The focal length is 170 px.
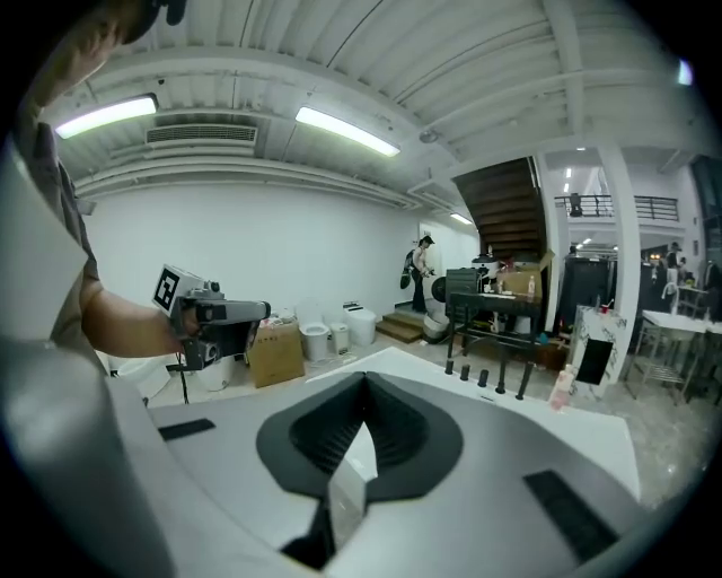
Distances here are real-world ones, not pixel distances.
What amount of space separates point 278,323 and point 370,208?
8.678 feet

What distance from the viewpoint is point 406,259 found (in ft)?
11.711

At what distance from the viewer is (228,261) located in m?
1.881

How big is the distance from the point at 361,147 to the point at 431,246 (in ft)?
10.102

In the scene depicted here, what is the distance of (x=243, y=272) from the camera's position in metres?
2.000

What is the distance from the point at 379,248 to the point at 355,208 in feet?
2.959

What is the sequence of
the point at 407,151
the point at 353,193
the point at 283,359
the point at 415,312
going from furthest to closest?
the point at 415,312 → the point at 353,193 → the point at 407,151 → the point at 283,359

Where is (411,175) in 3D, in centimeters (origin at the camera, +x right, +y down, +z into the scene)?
(82.6, -202.4, 262.3)

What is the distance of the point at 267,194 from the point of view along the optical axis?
2.086 m

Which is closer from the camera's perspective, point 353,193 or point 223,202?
point 223,202

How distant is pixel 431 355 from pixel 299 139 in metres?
3.366

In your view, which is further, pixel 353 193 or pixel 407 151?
pixel 353 193

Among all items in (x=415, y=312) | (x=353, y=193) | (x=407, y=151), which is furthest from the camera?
(x=415, y=312)

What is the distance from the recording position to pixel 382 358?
116.4 centimetres

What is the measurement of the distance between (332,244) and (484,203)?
2976 mm

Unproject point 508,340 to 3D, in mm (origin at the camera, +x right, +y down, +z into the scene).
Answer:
(1680, 588, 1599)

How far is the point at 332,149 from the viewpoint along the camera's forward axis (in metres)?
1.989

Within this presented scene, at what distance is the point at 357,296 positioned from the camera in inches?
120.98

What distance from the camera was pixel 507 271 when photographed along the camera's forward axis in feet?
6.235

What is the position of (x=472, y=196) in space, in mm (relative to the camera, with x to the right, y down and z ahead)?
(2040, -1764, 2677)

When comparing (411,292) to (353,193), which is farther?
(411,292)

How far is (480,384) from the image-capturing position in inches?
28.03

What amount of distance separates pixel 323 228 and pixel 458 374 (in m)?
2.606
